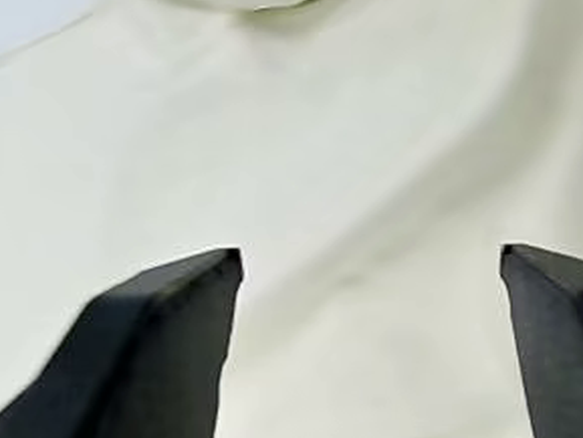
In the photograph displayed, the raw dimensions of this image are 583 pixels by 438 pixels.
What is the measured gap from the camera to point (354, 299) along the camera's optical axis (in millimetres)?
238

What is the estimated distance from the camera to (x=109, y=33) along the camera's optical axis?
428mm

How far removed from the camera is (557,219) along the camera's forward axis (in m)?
0.206

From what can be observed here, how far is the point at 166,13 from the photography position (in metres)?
0.401

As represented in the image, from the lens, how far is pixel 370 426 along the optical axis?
0.211 meters

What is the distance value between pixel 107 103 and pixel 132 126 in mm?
33

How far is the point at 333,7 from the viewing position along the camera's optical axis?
0.322 m

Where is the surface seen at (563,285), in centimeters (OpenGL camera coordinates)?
(3.3, -0.8, -7.0)

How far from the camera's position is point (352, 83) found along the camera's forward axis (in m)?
0.295

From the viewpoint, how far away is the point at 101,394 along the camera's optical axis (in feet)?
0.216

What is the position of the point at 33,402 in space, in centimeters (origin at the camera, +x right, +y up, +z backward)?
(-2.5, -1.9, -6.7)

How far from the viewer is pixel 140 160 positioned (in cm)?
35.9

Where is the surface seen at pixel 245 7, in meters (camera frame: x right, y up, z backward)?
(-0.023, 0.115, -0.353)
